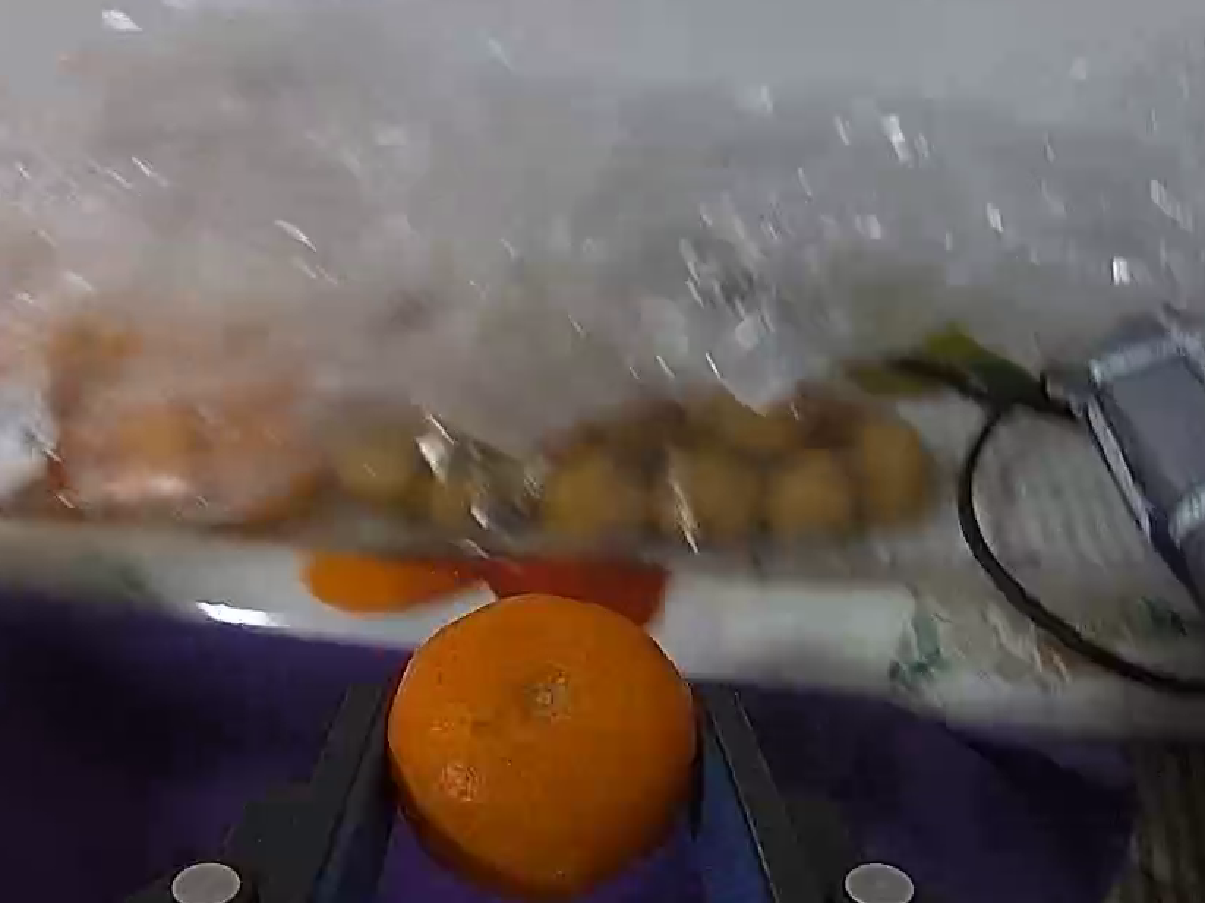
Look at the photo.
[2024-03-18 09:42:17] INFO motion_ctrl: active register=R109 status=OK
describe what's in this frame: A gripper holds an orange citrus fruit over a purple surface, with blurry round yellowish-brown items behind clear plastic and a grey device with a black cable at the right.
I'm curious how wide the orange at <543, 745> is. Measure in centimetres. 3.7
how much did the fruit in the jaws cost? Can't tell from a photo.
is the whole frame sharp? No, the background is heavily motion-blurred, while the fruit in the gripper is fairly clear.
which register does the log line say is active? R109
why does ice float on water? Water expands as it freezes, so ice is less dense than liquid water.
